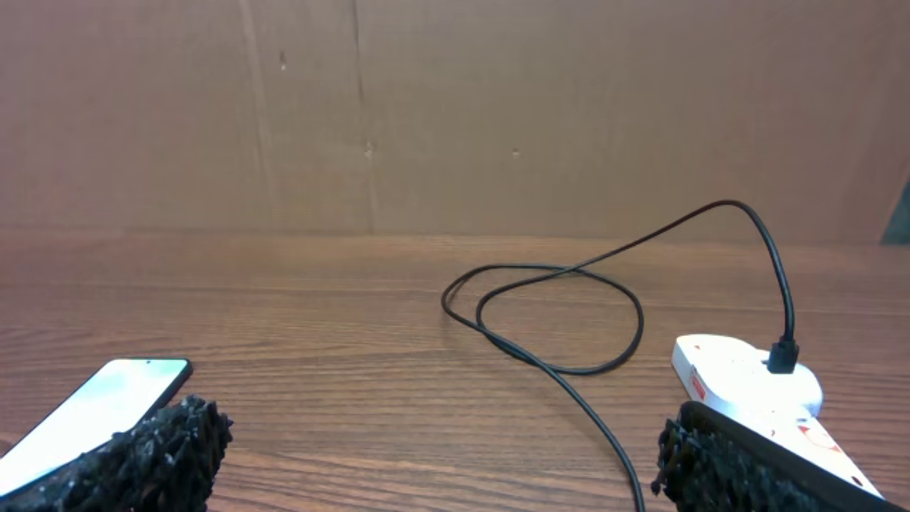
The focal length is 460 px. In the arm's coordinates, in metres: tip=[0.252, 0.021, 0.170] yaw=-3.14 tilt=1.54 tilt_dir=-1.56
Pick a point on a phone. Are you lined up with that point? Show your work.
Phone: at (131, 388)
Where the gripper would land if lowered straight down: below the image
Offset right in the image ≈ -0.257 m
Offset up in the image ≈ 0.201 m
Image right, in the arm's axes = (cos(yaw), sin(yaw)) = (cos(-3.14), sin(-3.14)) = (-1.000, -0.002)
Image up, in the arm's axes = (-sin(yaw), cos(yaw)) = (0.002, -1.000)
Move = offset right × image right + offset up × image up = -0.257 × (-1.000, -0.002) + 0.201 × (0.002, -1.000) = (0.257, -0.200) m
New position = tip + move = (0.252, 0.021) + (0.257, -0.200) = (0.509, -0.179) m
Distance to move = √(0.257² + (-0.200)²) = 0.326 m
Lined up (within 0.02 m)? 0.326 ≥ 0.02, so no
